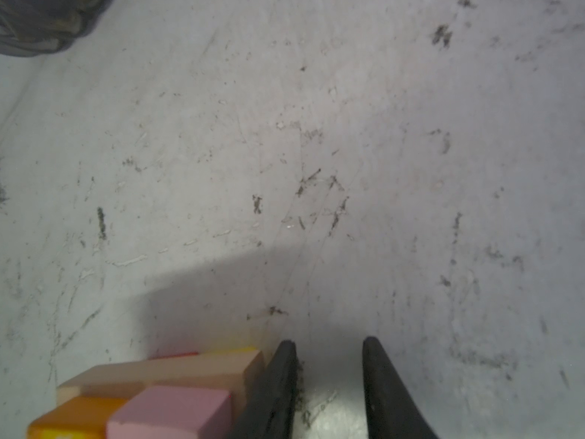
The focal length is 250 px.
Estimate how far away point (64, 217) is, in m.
0.13
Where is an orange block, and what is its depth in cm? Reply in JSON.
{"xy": [78, 419], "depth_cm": 7.6}
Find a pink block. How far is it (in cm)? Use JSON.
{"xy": [182, 419], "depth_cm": 6.7}
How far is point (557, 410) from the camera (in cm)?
8.5
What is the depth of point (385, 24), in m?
0.10
